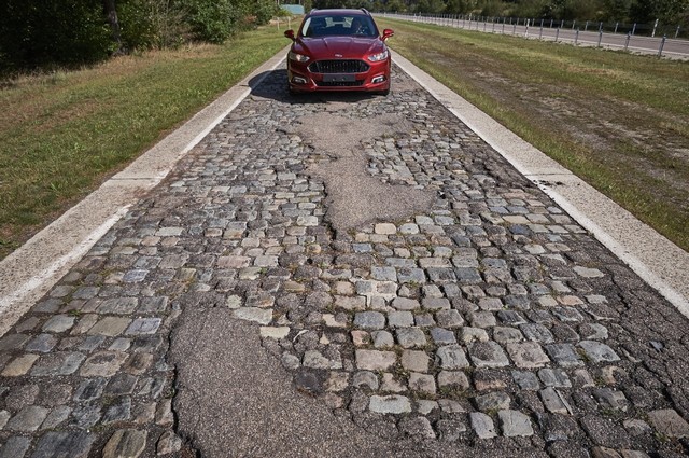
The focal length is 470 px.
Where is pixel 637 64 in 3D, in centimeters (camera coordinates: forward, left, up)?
(1894, -1185, 666)

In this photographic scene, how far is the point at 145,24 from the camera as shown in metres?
20.7

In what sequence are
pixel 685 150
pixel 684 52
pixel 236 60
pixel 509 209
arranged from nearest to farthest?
pixel 509 209, pixel 685 150, pixel 236 60, pixel 684 52

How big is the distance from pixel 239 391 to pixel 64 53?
2089 cm

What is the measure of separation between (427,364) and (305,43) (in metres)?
8.57

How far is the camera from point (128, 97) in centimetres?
1120

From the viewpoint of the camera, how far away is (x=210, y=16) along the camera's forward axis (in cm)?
2334

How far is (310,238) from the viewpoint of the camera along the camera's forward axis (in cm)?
435

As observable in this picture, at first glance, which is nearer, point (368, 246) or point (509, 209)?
point (368, 246)

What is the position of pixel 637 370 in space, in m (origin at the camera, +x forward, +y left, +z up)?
(2.78, -1.74, -0.84)

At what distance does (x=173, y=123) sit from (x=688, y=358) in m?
8.18

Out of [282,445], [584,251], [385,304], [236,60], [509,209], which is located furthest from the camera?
[236,60]

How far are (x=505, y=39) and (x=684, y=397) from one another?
113ft

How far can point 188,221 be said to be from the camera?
4699 mm

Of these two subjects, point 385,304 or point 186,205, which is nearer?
point 385,304

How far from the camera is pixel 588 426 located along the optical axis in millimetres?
2416

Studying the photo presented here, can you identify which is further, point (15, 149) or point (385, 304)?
point (15, 149)

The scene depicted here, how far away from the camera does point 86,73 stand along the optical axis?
615 inches

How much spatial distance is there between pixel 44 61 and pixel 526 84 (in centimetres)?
1838

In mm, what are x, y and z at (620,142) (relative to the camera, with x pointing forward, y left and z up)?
(7898, -4654, 1451)

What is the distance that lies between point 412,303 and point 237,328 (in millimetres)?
1250

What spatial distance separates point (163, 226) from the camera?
15.0 feet

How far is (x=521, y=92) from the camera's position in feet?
41.3
